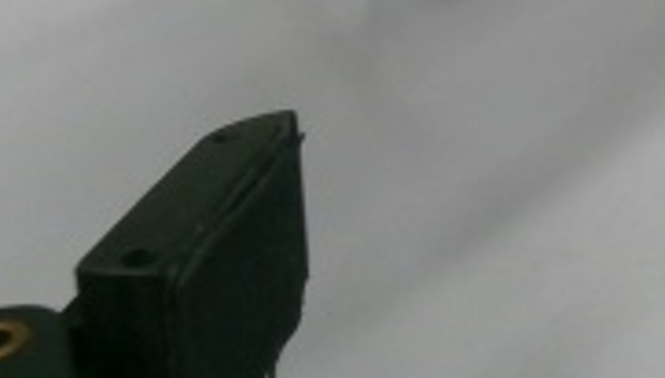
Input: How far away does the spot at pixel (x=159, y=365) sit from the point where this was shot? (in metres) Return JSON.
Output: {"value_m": 0.071}
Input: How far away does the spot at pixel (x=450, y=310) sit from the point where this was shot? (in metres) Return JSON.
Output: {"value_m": 0.182}
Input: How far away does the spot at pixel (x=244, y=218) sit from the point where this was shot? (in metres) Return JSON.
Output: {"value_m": 0.080}
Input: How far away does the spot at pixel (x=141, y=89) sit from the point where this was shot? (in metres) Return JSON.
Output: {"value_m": 0.226}
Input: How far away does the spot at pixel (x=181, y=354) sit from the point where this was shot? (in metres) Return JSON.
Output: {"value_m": 0.070}
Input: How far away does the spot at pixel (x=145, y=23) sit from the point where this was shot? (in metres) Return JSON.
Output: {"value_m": 0.239}
